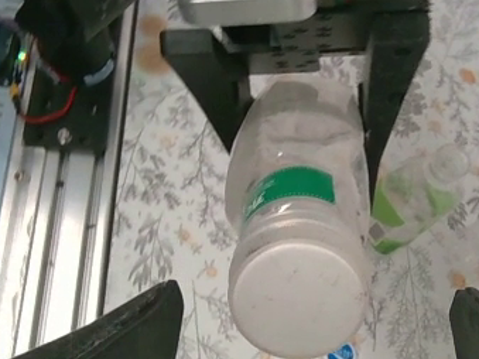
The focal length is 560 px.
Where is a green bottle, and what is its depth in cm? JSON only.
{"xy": [411, 194], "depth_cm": 44.6}
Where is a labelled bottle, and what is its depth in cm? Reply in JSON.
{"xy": [290, 194], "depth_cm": 17.2}
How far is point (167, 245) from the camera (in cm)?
50.2
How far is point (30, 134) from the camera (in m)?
0.50
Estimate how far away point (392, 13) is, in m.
0.21
